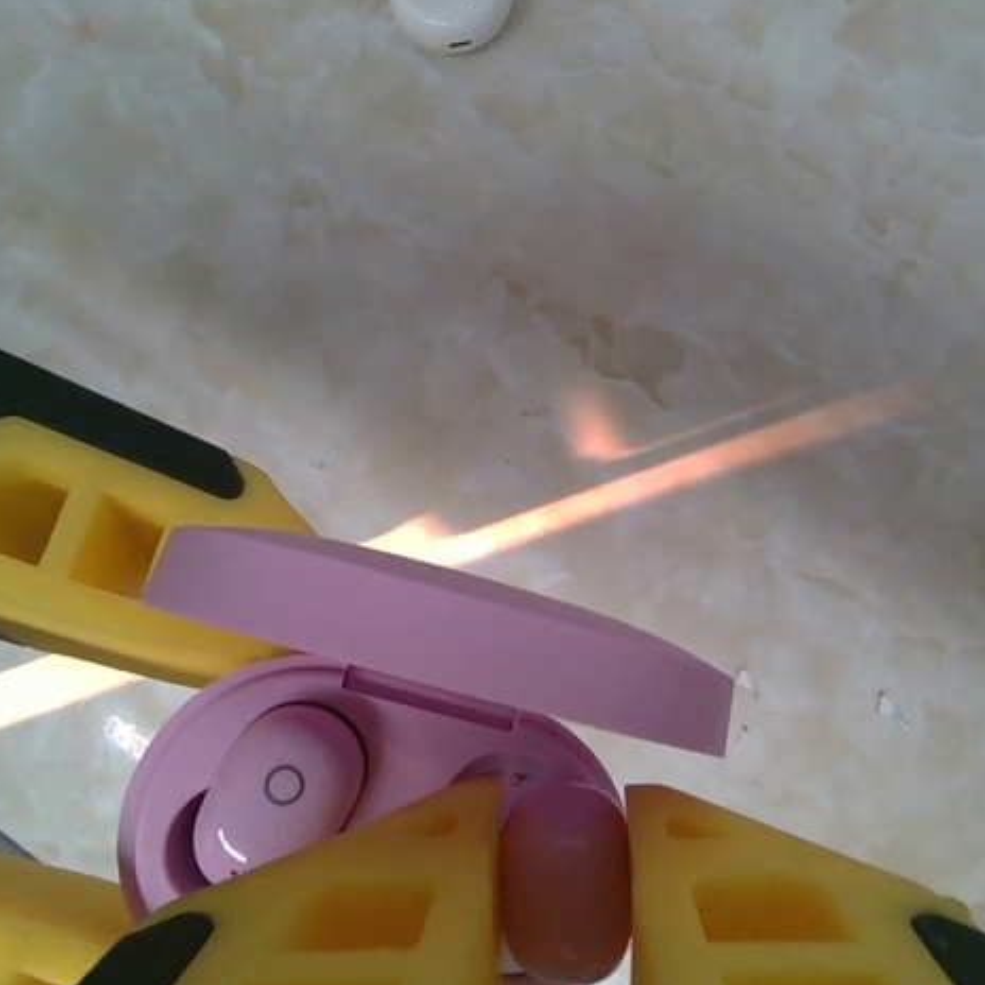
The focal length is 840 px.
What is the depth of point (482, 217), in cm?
33.2
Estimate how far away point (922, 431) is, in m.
0.315
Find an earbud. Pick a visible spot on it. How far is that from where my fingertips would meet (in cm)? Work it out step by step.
Where the fingertips would meet: at (566, 825), depth ≈ 9.3 cm
Earbud: at (444, 22), depth ≈ 32.5 cm
Ahead = object depth − fingertip depth = 32.5 − 9.3 = 23.2 cm
Right of the fingertips ≈ -4.6 cm
Down from the fingertips ≈ -22.7 cm
Total distance = √(ahead² + right² + down²) = √(23.2² + (-4.6)² + (-22.7)²) = 32.8 cm
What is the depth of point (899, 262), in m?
0.324
